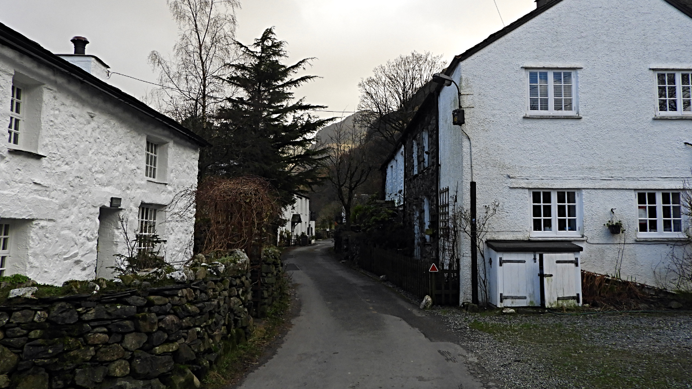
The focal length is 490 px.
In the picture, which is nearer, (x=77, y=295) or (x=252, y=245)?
(x=77, y=295)

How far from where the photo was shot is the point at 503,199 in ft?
41.0

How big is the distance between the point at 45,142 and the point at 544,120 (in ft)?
36.0

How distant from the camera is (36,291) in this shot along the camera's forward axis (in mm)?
5282

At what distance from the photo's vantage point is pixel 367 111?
126ft

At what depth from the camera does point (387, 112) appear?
3760cm

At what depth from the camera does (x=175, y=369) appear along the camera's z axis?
20.0ft

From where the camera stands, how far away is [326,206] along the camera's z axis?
75.1 meters

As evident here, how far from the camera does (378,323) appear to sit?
420 inches

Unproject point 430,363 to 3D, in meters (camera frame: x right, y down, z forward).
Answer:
(1.30, 2.58, 7.65)

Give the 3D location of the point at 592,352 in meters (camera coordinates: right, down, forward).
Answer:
(3.94, 2.53, 7.96)

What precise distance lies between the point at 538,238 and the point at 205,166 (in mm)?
13859

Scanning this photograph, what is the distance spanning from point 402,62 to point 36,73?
32769mm

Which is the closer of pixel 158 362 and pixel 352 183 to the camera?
pixel 158 362

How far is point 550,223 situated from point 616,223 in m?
1.57

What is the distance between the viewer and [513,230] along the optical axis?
12.5 meters

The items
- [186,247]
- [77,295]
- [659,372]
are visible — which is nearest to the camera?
[77,295]

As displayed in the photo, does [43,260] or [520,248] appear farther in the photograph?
[520,248]

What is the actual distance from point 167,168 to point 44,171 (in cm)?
460

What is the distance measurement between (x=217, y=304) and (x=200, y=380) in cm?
117

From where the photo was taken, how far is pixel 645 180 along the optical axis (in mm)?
12574

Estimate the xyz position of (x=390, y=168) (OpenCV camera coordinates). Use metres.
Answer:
(2.74, -1.60, 30.20)

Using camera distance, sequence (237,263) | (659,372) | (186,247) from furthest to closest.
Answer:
(186,247) > (237,263) > (659,372)
